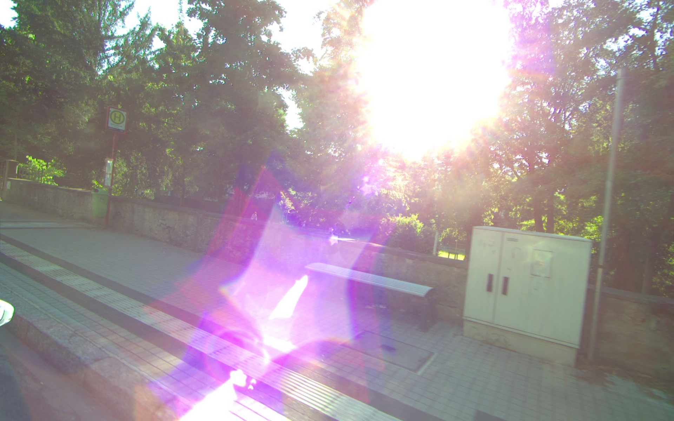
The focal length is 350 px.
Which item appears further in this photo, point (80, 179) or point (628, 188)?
point (80, 179)

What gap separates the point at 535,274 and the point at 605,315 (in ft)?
2.76

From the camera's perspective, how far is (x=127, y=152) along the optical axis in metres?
11.9

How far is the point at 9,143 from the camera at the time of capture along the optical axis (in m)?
24.1

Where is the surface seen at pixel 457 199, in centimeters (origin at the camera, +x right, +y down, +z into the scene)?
(262, -44, 763)

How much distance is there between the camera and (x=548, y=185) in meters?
7.72

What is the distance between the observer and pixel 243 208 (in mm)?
11143

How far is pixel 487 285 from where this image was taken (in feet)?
13.1

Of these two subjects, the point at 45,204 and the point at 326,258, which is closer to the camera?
the point at 326,258

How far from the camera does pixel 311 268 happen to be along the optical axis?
501 cm

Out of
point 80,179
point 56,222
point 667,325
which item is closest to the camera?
point 667,325

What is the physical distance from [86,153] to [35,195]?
2233 millimetres

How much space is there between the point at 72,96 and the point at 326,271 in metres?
12.2

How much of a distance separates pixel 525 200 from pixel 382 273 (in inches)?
241

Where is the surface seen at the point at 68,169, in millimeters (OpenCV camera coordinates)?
(-10793, -1947, 13842)

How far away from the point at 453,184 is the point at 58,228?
9.42 metres

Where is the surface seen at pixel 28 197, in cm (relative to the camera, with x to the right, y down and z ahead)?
(-1129, -80, 1260)

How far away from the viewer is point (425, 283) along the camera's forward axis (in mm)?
4763

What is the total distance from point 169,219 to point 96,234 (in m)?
2.02

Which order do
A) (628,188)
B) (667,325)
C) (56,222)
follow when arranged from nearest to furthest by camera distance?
(667,325), (628,188), (56,222)

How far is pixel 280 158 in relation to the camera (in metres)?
9.26

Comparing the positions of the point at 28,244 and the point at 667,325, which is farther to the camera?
the point at 28,244

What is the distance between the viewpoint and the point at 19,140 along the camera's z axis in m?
24.2
